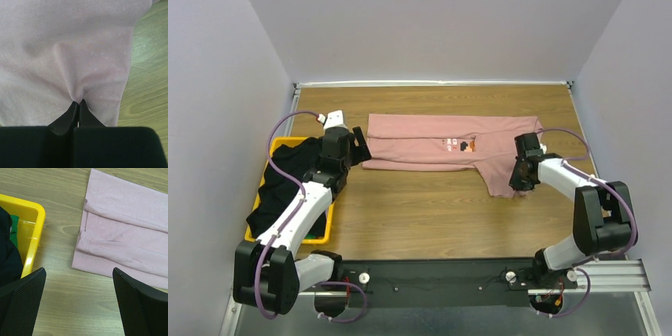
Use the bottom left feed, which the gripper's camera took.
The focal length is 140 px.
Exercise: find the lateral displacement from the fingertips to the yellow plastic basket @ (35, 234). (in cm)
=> left by 7.2 centimeters
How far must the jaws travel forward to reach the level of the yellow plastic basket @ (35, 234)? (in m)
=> 0.084 meters
